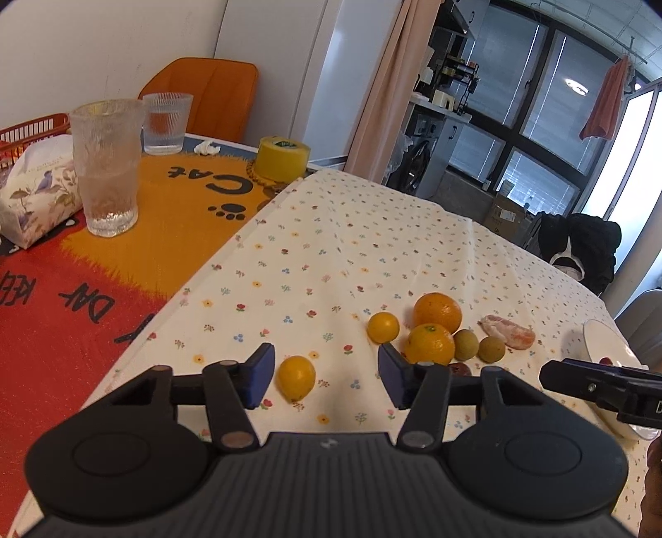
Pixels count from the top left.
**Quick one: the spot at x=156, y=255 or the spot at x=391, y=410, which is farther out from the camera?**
spot at x=156, y=255

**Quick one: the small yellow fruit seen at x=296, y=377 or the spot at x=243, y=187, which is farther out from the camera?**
spot at x=243, y=187

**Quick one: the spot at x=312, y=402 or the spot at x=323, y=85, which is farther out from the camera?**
spot at x=323, y=85

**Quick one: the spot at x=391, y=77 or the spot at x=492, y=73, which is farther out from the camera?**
spot at x=492, y=73

